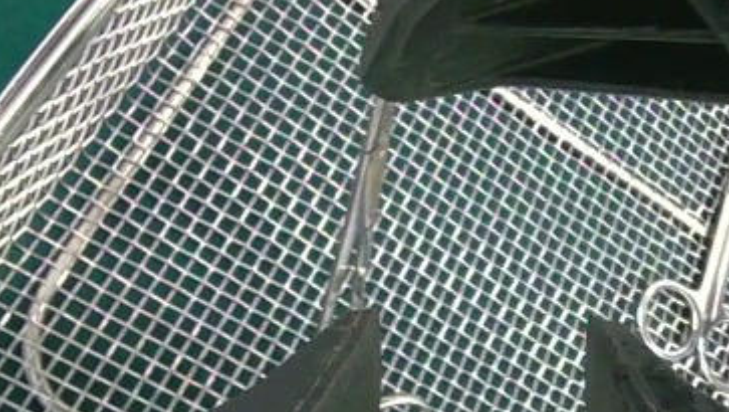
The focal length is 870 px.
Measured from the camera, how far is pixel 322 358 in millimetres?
120

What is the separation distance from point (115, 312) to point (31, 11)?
90 millimetres

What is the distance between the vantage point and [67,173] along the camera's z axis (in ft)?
0.818

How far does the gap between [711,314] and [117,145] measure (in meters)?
0.202

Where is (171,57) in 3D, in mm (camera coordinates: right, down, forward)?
(-55, -43, 267)

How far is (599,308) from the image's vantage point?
285 mm

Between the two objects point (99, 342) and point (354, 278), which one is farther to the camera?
point (354, 278)

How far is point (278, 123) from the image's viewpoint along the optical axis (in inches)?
10.61

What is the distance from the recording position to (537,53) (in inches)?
6.24

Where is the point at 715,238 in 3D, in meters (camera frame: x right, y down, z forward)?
(0.128, 0.012, 0.301)

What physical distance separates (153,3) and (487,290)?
0.426 feet

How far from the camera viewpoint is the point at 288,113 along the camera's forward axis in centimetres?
27.5

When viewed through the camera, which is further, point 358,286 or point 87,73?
point 358,286

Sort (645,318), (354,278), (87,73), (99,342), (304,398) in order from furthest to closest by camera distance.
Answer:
(645,318) > (354,278) > (99,342) > (87,73) > (304,398)

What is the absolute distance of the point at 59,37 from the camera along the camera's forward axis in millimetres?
191

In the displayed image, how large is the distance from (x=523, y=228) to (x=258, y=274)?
8.8 centimetres

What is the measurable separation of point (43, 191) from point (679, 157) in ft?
0.695

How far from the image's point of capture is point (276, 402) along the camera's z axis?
0.340ft

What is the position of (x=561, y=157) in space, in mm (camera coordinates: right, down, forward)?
(69, -17, 299)

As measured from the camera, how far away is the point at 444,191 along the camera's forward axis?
0.927 ft

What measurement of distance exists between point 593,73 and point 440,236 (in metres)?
0.127

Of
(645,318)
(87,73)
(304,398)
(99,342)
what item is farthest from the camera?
(645,318)
